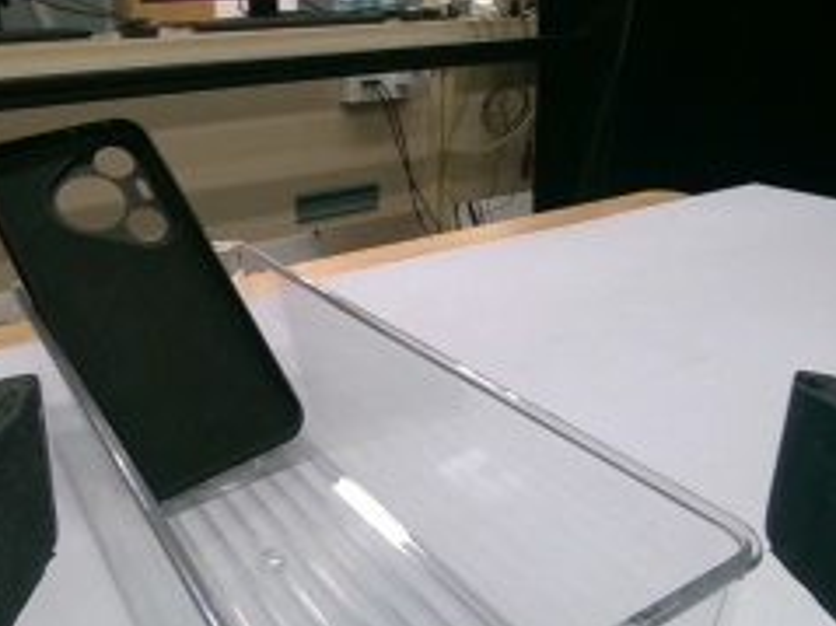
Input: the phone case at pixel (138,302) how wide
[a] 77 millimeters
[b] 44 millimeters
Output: [a] 77 millimeters
